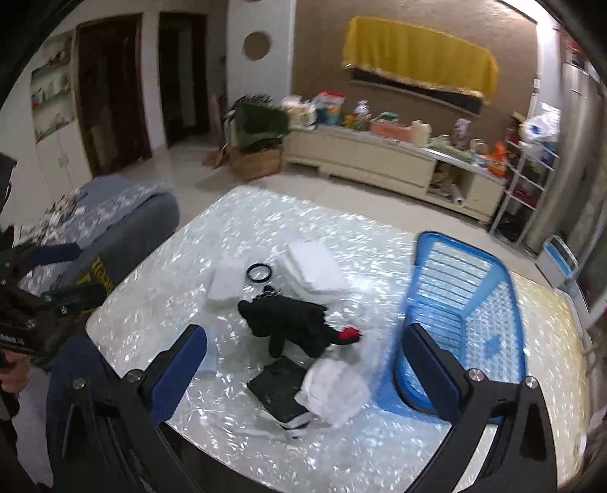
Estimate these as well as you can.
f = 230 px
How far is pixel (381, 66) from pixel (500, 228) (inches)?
about 59.7 inches
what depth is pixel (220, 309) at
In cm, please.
about 35.9 centimeters
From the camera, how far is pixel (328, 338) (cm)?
about 28.2 centimeters
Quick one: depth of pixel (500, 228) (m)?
about 1.324 meters
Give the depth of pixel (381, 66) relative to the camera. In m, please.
about 1.196 meters
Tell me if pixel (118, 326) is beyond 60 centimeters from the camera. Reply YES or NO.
NO
